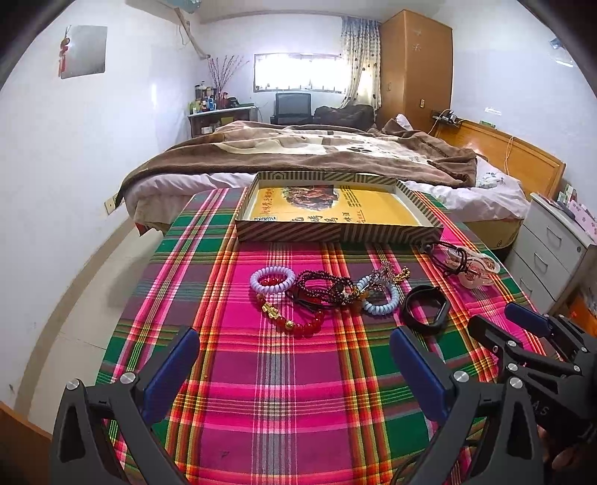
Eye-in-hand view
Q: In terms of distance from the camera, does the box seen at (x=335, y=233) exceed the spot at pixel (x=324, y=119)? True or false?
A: False.
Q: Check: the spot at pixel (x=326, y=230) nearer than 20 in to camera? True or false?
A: True.
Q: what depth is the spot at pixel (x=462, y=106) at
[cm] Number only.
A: 133.6
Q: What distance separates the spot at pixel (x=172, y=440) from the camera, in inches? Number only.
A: 4.7
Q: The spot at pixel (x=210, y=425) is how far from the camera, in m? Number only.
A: 0.135
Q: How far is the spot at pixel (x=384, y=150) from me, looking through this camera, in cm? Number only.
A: 118.7
